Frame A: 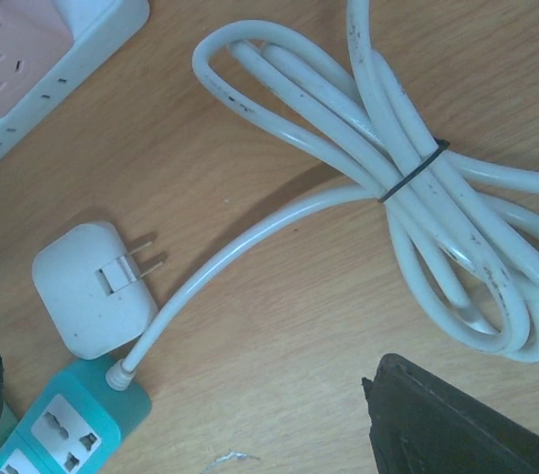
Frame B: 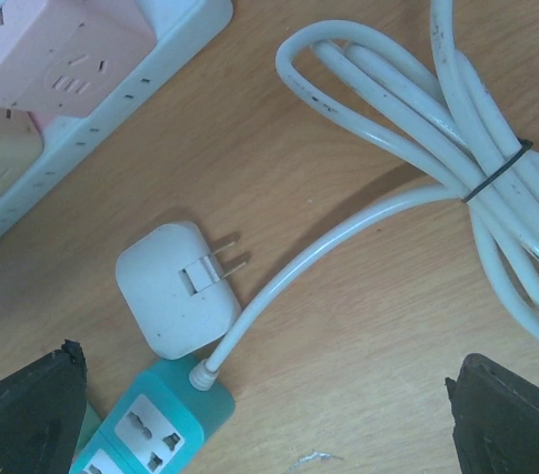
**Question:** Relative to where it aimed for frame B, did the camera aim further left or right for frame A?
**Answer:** right

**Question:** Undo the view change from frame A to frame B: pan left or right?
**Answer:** right

